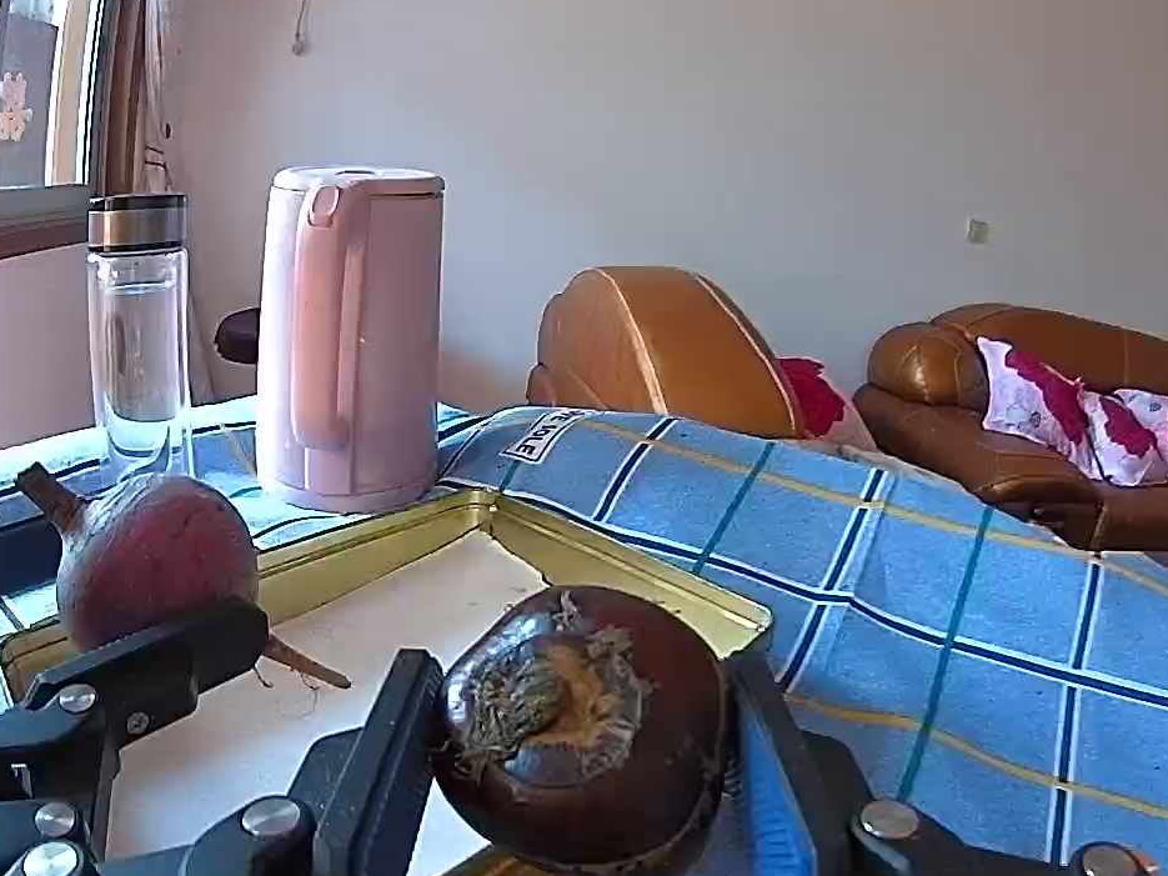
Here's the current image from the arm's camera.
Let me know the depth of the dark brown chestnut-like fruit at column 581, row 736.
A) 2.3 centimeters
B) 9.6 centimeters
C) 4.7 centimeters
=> B
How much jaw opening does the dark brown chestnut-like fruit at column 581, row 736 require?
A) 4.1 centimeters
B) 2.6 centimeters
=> A
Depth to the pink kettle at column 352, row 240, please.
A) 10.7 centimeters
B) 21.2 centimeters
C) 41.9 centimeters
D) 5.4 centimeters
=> C
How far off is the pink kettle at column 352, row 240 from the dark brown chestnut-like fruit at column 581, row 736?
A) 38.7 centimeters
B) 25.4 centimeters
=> A
